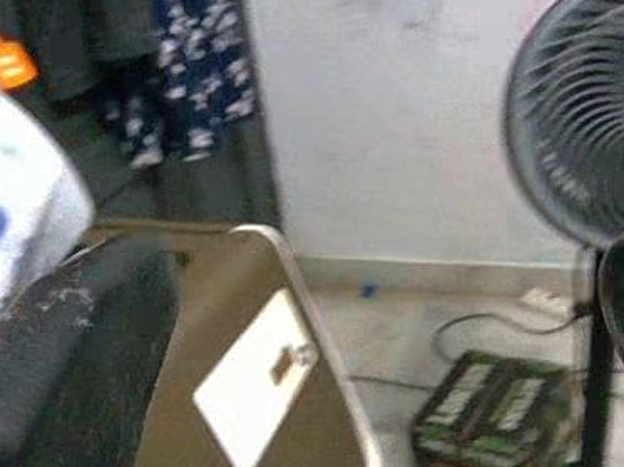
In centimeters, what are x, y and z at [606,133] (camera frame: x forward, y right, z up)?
(57.8, 25.7, 8.8)

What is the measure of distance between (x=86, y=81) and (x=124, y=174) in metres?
0.168

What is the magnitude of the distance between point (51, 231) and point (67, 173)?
0.047 m

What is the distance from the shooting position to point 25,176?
37.5 centimetres

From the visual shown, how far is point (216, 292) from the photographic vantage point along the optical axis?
0.357 m

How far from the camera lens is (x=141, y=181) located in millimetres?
1069

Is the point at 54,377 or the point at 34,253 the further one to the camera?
the point at 34,253

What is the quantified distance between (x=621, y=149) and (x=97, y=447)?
23.32 inches

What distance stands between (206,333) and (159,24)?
2.286 ft

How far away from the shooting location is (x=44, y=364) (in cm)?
6.4

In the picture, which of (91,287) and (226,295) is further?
(226,295)

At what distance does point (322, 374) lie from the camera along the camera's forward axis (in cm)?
41.8

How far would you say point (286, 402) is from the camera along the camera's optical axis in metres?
0.378

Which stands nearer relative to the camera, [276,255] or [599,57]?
[276,255]

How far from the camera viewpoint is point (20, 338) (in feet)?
0.216

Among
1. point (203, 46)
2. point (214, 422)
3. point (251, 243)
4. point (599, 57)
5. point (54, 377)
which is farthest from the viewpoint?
point (203, 46)

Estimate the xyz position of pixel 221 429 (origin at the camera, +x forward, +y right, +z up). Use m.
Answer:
(0.327, -0.043, -0.093)

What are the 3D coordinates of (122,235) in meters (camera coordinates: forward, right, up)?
(0.096, -0.026, 0.000)

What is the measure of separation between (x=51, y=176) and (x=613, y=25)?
45.7 cm

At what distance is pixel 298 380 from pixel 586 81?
14.62 inches

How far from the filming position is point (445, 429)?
0.967 meters

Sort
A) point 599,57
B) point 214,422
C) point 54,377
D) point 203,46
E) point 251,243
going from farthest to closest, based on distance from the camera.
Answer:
point 203,46 > point 599,57 > point 251,243 > point 214,422 > point 54,377

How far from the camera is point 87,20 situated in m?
0.877
